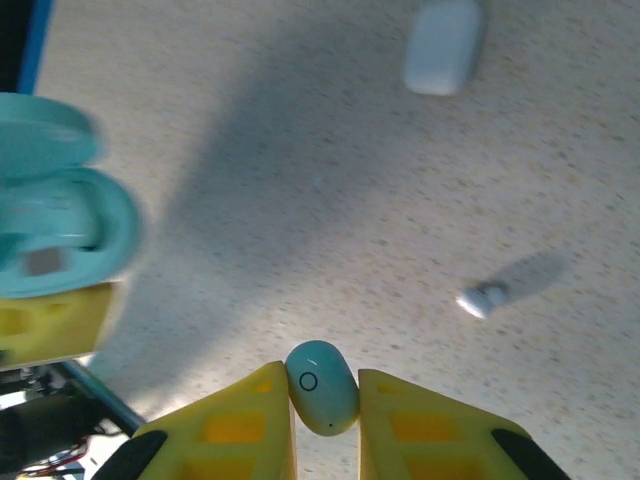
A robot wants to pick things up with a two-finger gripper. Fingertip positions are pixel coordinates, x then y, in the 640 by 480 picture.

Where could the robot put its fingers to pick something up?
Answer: [[459, 273], [508, 323]]

